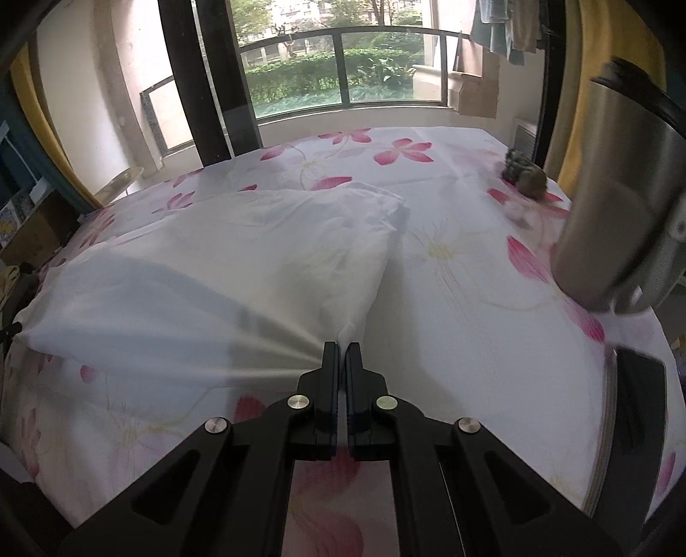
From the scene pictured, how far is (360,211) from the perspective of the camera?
202 mm

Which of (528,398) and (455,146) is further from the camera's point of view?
(455,146)

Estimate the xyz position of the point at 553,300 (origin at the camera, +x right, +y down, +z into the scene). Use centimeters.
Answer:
(15.0, 1.1, 14.0)

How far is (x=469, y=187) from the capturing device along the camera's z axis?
254mm

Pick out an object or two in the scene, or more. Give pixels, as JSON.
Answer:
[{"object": "blurred metal cylinder", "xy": [618, 206]}]

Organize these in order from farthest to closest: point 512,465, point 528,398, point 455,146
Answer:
point 455,146, point 528,398, point 512,465

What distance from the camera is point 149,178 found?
1.49 metres

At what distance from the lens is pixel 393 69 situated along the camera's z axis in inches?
51.73

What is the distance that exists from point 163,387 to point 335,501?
128 mm

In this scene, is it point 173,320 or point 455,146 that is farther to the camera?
point 455,146

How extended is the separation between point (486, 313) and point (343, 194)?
15.1cm

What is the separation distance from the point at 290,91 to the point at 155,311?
1.84m

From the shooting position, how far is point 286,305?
0.514 ft

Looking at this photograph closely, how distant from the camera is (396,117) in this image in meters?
1.47

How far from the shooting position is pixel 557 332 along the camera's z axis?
125 mm

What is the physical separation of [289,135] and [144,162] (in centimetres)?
110.8

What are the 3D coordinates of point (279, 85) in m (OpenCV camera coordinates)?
(-0.405, -1.345, 1.381)

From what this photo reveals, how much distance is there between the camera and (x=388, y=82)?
138.9 cm
